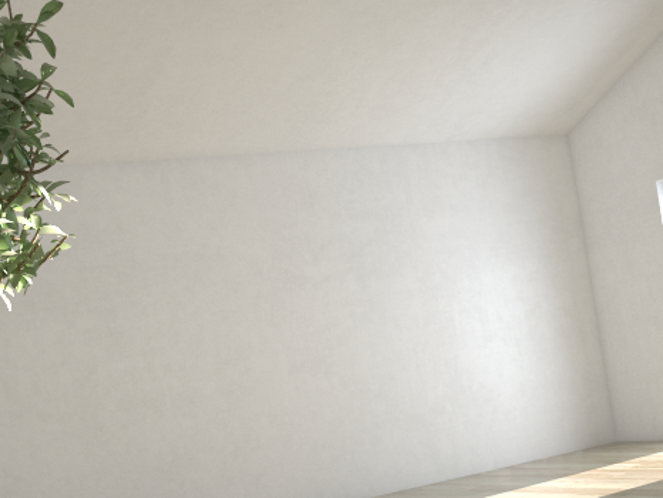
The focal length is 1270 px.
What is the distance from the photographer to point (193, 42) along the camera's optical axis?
8255mm

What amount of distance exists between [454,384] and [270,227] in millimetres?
2044

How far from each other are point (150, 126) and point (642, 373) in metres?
4.72

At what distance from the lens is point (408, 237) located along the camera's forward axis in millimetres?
10356

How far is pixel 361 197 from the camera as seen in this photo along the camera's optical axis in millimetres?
10200

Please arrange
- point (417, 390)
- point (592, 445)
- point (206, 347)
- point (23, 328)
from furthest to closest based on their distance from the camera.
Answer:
point (592, 445) > point (417, 390) > point (206, 347) > point (23, 328)

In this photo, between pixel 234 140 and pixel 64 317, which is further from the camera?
pixel 234 140

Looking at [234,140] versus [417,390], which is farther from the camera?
[417,390]

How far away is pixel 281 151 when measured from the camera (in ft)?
32.5

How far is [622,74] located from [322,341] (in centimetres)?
341

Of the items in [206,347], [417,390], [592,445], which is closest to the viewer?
[206,347]

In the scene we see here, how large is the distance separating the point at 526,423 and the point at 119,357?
3635mm

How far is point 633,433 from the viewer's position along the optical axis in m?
10.9

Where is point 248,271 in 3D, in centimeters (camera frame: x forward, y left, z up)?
(962, 63, -18)

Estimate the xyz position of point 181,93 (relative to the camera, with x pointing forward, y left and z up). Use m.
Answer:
(8.74, 1.02, 1.05)

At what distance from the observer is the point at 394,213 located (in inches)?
407

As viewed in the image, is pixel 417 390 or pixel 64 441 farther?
pixel 417 390

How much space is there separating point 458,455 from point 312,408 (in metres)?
1.40

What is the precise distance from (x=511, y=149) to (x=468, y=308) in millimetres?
1495

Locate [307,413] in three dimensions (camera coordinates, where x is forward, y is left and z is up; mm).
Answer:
(9674, 187, -1262)

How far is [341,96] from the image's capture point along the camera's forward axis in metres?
9.46

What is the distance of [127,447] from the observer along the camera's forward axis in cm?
895

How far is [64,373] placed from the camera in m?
8.82
